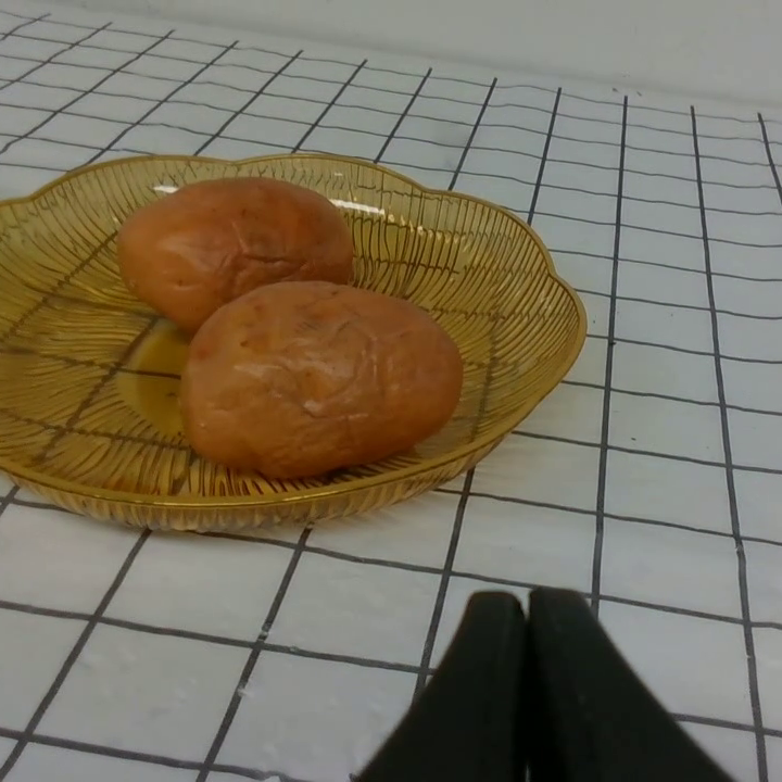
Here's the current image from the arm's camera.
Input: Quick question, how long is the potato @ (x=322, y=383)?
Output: My estimate is 9.3 cm.
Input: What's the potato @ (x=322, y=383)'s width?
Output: 6.5 cm, roughly.
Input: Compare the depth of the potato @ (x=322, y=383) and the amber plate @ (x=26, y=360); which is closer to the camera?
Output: It's the potato.
